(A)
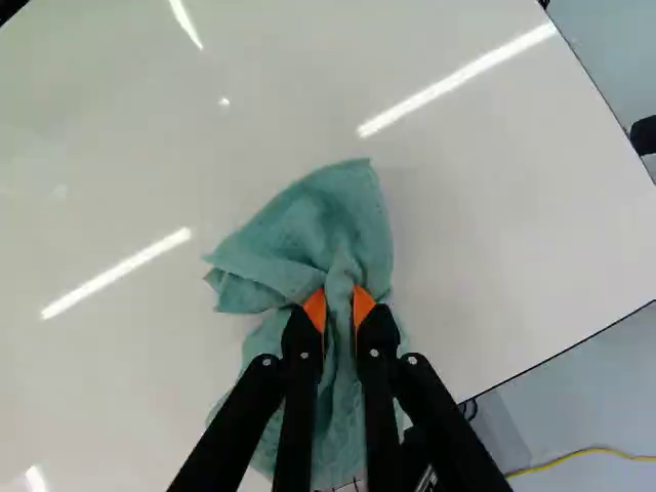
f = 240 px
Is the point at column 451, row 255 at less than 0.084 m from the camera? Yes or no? no
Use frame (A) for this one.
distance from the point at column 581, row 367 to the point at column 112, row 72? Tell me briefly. It's about 1.456 m.
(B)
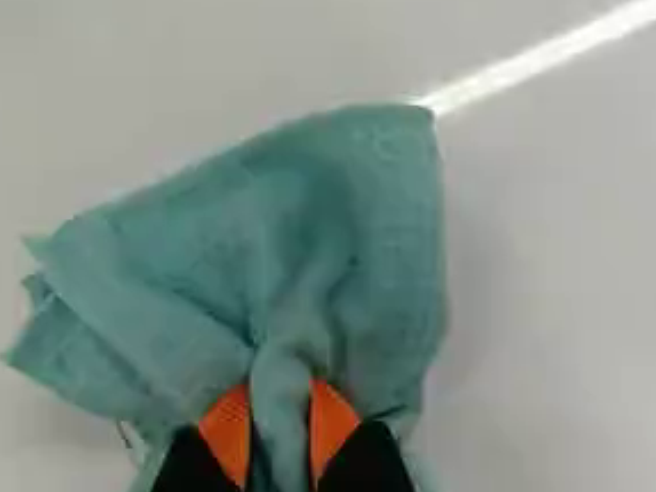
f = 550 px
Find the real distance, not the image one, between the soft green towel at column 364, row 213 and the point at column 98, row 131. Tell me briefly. 0.148 m
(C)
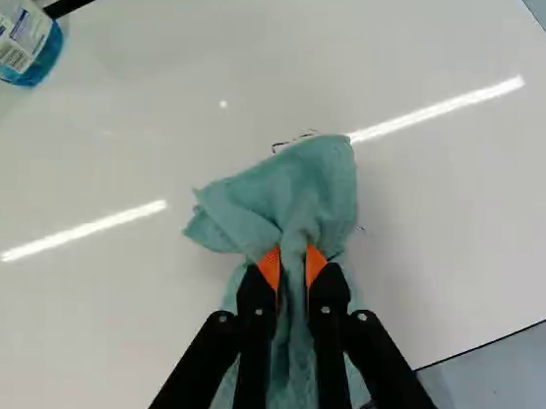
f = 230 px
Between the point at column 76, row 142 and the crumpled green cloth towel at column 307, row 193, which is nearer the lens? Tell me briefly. The crumpled green cloth towel at column 307, row 193.
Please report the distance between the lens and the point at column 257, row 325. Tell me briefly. That's 0.106 m.
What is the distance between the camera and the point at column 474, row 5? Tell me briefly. Looks like 0.275 m.
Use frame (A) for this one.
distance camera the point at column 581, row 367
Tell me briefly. It's about 0.890 m away.
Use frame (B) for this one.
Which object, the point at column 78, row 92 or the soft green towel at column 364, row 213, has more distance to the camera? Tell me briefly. My answer is the point at column 78, row 92.
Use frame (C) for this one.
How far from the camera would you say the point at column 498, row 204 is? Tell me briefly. It's about 0.221 m away.
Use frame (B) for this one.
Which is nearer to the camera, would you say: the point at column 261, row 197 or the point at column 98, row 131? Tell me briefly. Closer: the point at column 261, row 197
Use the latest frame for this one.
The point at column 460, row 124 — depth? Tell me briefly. Looks like 0.246 m.
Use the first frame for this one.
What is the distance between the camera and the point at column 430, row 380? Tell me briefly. About 0.111 m.
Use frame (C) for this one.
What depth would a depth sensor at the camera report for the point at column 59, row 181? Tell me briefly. It's about 0.310 m away.
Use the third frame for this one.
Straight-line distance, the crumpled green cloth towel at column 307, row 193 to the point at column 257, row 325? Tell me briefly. I'd say 0.082 m.
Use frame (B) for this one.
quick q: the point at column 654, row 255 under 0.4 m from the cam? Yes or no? yes
